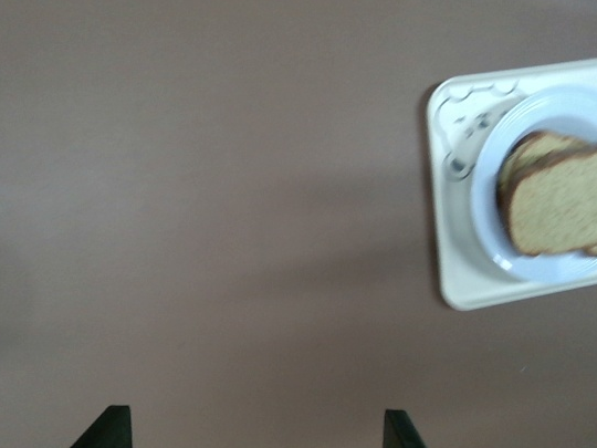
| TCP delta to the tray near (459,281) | Right 8.7 inches, up 0.6 inches, forward 14.2 inches. |
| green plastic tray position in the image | Can't see any green plastic tray. |
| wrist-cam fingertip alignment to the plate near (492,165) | Right 9.4 inches, up 5.9 inches. |
